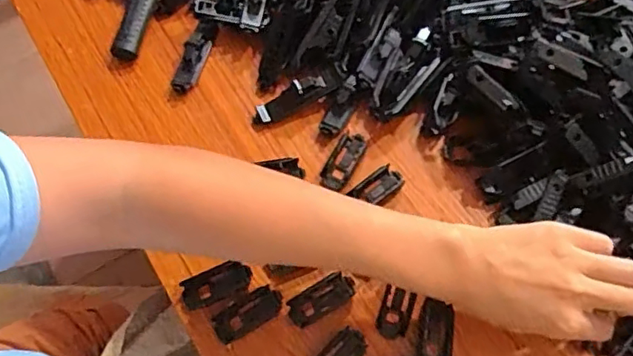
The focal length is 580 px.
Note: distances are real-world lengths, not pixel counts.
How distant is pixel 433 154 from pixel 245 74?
0.170 meters

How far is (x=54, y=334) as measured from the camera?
0.578 m

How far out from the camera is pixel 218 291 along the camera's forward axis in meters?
0.413

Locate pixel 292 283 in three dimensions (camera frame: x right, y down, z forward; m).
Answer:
(-0.017, 0.076, 0.417)

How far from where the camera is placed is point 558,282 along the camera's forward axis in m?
0.338

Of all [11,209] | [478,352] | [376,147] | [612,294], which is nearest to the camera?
[11,209]

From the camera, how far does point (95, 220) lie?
0.972ft

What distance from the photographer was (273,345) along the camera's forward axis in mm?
401

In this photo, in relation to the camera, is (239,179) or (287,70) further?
(287,70)

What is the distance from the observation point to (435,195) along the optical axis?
0.447 m

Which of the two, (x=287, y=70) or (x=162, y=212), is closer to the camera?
(x=162, y=212)

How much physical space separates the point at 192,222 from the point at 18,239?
8.4 centimetres

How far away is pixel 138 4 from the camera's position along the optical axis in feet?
1.672

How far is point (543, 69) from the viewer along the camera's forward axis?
0.423 m

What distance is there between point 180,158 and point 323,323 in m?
0.169

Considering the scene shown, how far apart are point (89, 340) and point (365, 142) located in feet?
1.124

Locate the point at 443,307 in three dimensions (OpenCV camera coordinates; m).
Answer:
(0.089, 0.090, 0.406)

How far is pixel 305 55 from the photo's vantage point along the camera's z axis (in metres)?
0.467

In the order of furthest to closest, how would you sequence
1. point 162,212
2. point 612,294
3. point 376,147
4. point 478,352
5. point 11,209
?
1. point 376,147
2. point 478,352
3. point 612,294
4. point 162,212
5. point 11,209

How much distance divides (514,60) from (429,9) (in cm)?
8.3

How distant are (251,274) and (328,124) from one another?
134mm

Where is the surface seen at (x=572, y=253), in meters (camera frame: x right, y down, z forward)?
(0.151, 0.044, 0.342)
